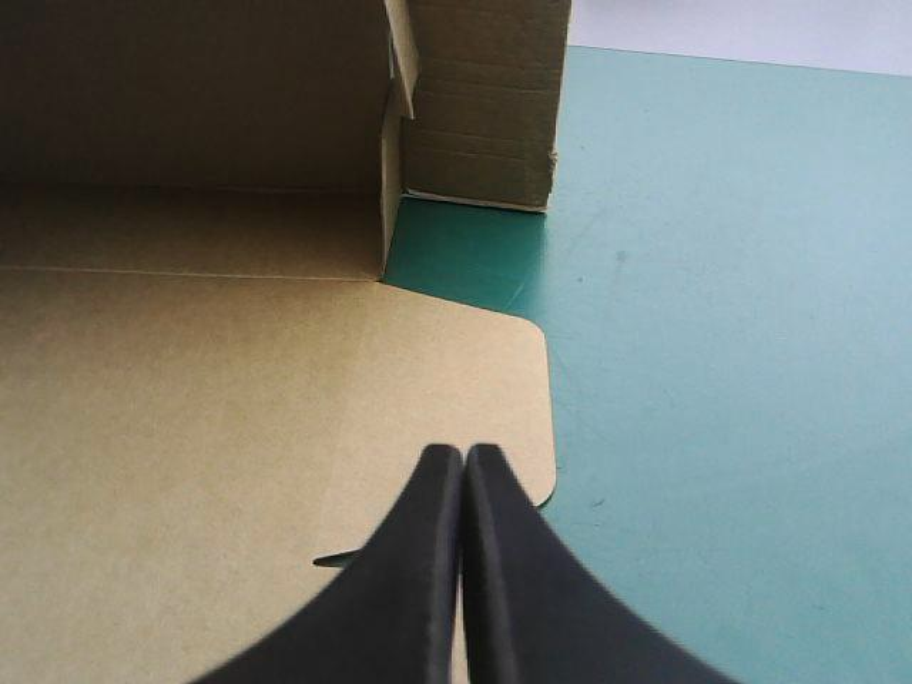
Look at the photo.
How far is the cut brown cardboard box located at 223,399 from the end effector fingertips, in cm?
Roughly 24.6 cm.
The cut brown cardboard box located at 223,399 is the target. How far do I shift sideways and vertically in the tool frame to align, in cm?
Left 11.3 cm and down 8.8 cm.
